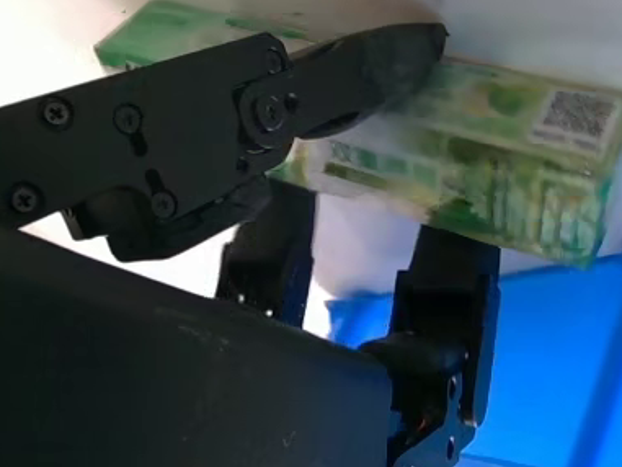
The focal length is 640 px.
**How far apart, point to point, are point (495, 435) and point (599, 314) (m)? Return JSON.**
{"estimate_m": 0.049}

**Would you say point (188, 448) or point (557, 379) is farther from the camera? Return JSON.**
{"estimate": "point (557, 379)"}

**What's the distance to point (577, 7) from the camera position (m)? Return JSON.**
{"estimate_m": 0.129}

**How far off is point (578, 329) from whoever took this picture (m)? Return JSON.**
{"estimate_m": 0.197}

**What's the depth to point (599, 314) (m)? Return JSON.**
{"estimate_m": 0.195}

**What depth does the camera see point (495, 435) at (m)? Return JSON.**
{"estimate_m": 0.192}

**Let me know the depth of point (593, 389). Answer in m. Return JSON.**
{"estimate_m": 0.178}

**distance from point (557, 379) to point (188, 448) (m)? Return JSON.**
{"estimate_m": 0.150}

